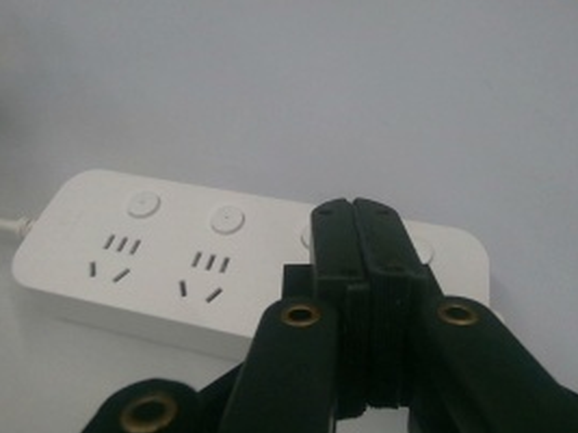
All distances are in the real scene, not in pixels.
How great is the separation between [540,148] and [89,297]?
0.25 m

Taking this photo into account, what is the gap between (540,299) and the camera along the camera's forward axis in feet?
0.71

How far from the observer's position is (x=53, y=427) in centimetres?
19.8

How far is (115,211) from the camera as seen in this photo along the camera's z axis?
0.733 feet

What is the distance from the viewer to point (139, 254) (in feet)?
0.68

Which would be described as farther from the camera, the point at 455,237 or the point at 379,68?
the point at 379,68

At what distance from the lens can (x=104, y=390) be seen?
0.21 metres

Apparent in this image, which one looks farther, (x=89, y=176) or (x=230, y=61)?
(x=230, y=61)

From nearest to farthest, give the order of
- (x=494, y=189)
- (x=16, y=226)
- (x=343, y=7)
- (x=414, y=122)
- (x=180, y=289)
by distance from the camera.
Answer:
(x=180, y=289), (x=16, y=226), (x=494, y=189), (x=414, y=122), (x=343, y=7)

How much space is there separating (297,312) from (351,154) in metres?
0.21

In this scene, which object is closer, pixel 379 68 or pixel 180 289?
pixel 180 289

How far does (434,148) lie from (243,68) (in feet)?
0.48

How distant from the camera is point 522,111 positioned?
29.0cm

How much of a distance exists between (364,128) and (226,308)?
15.2 cm

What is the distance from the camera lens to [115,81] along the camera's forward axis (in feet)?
1.08

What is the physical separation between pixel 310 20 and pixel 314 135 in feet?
0.41

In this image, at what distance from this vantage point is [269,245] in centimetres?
20.6

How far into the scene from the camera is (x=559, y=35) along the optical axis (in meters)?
0.33

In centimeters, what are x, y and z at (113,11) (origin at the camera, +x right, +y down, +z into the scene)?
(-14.4, -16.8, 38.4)

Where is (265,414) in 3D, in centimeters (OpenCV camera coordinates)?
(-0.3, 2.1, 5.1)

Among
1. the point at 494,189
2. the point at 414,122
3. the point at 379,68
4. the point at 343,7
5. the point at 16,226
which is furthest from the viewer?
the point at 343,7

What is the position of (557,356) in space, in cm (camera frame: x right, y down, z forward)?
(11.7, 6.1, 20.2)

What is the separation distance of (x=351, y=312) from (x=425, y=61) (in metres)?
0.29
